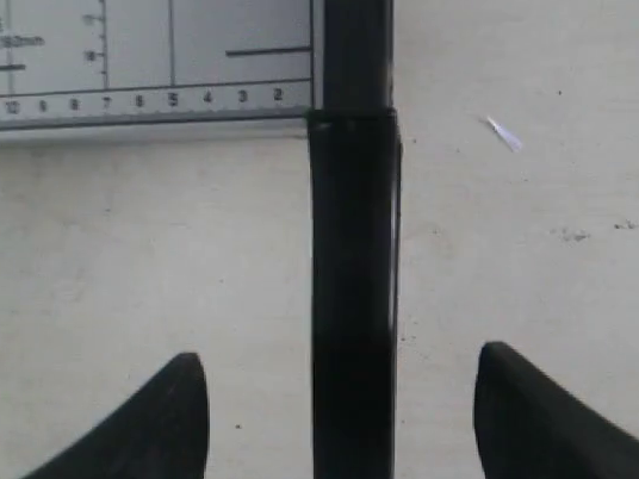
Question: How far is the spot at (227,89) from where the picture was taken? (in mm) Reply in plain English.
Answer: From the viewpoint of this photo, the spot at (227,89) is 165 mm away.

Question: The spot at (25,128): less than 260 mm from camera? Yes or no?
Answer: Yes.

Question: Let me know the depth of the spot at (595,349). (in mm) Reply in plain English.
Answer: The z-distance from the camera to the spot at (595,349) is 186 mm.

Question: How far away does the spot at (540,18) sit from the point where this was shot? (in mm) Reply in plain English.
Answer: The distance between the lens and the spot at (540,18) is 183 mm.

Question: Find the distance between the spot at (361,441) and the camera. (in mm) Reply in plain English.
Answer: The spot at (361,441) lies at roughly 96 mm from the camera.

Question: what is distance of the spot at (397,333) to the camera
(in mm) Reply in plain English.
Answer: From the viewpoint of this photo, the spot at (397,333) is 198 mm away.

